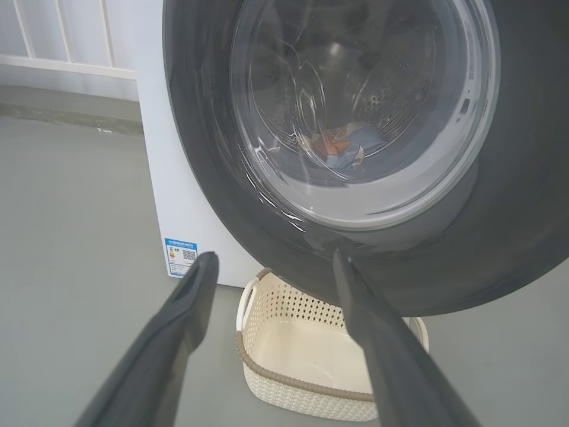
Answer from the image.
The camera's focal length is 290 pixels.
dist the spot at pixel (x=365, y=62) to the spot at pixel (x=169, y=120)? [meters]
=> 0.303 m
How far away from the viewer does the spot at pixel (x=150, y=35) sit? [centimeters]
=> 38.5 cm
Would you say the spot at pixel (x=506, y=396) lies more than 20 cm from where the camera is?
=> Yes
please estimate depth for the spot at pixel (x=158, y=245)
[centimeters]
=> 73.7 cm
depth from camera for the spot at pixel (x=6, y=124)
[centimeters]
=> 114.8 cm
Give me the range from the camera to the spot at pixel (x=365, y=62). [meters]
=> 0.402 m
